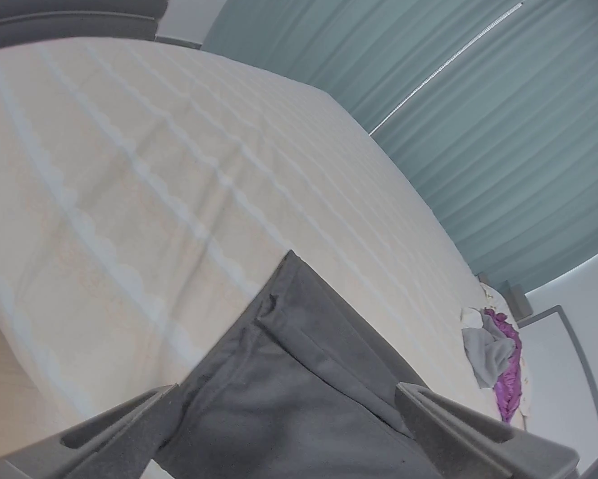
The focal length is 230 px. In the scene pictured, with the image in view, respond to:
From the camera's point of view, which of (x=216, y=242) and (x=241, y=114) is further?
(x=241, y=114)

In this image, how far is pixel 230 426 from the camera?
0.383 ft

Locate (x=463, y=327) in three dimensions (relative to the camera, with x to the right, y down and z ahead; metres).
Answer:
(0.462, 0.229, 0.544)

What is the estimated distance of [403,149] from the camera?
1.52m

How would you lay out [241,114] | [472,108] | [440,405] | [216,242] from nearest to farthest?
[440,405] → [216,242] → [241,114] → [472,108]

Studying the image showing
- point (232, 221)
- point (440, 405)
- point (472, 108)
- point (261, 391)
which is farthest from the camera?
point (472, 108)

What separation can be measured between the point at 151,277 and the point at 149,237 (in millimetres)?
35

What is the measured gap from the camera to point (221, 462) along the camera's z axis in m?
0.10

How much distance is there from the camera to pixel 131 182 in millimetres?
179

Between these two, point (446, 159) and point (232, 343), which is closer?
point (232, 343)

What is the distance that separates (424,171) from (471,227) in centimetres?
54.7

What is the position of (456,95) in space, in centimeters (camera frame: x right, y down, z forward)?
(100.4, -95.8, 124.7)

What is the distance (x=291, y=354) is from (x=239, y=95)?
0.49 metres

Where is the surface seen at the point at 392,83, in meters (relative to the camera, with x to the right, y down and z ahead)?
(0.621, -1.056, 1.391)

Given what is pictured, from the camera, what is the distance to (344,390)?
7.37 inches

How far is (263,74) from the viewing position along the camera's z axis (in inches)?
27.82

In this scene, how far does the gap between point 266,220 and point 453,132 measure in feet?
5.45

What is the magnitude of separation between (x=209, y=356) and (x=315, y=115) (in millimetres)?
772

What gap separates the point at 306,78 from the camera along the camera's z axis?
5.281 ft

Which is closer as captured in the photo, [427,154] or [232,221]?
[232,221]

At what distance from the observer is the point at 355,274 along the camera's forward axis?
0.33m

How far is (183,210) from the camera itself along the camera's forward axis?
199 mm

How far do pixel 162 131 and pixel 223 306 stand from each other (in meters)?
0.21
